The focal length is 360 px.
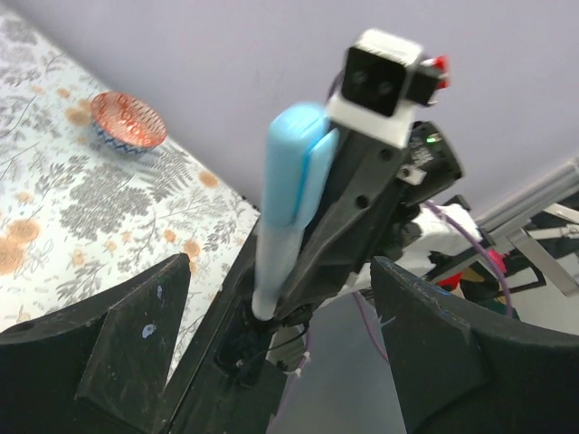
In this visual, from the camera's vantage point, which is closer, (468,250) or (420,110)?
(468,250)

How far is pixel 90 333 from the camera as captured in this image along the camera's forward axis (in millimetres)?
74

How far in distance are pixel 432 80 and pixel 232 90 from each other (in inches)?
19.71

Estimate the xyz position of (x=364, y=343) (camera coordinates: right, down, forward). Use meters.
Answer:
(0.159, 0.240, 0.690)

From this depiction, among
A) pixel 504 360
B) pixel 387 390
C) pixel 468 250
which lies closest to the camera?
pixel 504 360

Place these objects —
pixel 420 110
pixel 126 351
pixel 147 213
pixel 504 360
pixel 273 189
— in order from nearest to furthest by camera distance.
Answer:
pixel 504 360 < pixel 126 351 < pixel 273 189 < pixel 147 213 < pixel 420 110

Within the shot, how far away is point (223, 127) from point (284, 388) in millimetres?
477

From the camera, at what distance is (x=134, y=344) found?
0.312 feet

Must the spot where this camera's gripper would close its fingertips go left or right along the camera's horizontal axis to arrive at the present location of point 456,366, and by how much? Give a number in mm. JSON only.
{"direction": "right", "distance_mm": 39}

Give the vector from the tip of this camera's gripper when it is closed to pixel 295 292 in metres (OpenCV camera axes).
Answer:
(0.007, 0.016, 0.018)

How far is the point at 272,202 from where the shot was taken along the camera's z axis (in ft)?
0.403

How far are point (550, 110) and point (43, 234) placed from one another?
0.749m

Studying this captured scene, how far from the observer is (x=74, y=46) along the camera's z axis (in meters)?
0.673

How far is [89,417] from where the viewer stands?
2.98 inches

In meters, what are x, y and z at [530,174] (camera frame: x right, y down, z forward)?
(0.435, -0.081, 0.615)

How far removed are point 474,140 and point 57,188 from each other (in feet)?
2.145

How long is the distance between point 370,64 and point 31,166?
1.530 ft

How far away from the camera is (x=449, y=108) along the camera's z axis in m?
0.585

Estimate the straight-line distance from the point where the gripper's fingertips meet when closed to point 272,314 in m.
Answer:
0.041

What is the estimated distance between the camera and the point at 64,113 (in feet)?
1.830

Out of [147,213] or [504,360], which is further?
[147,213]

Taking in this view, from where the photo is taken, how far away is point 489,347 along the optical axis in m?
0.064

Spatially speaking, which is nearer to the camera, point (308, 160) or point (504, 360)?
point (504, 360)

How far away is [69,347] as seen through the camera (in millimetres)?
66

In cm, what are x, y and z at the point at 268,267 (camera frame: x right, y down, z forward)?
(-0.6, 2.0, 15.1)

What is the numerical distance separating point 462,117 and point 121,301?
2.077ft

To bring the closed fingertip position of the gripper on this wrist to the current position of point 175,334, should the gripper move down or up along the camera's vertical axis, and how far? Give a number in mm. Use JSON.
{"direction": "down", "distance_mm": 25}
